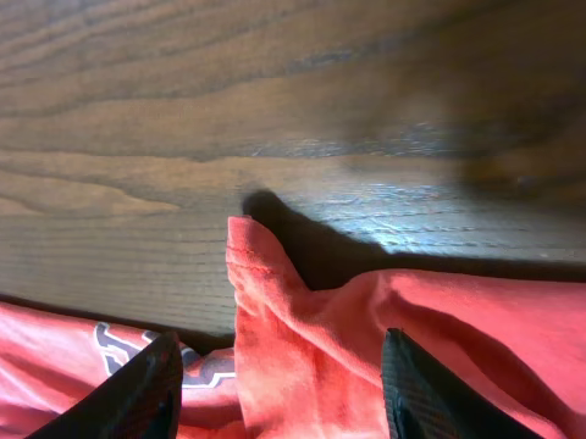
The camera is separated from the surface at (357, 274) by 14.7 centimetres.
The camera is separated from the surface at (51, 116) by 19.4 centimetres.
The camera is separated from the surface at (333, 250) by 14.8 centimetres.
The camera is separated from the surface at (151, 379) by 7.3 centimetres.
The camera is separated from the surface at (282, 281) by 14.3 centimetres.
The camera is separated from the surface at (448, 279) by 12.8 centimetres.
